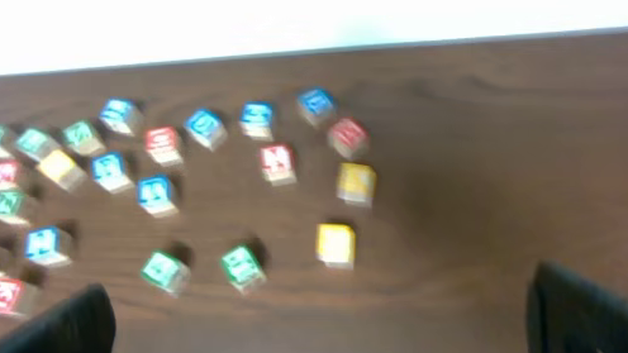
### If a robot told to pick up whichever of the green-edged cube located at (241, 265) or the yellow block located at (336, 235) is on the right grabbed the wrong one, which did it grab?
The green-edged cube

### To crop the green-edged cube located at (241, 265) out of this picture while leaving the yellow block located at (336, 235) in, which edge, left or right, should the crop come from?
Left

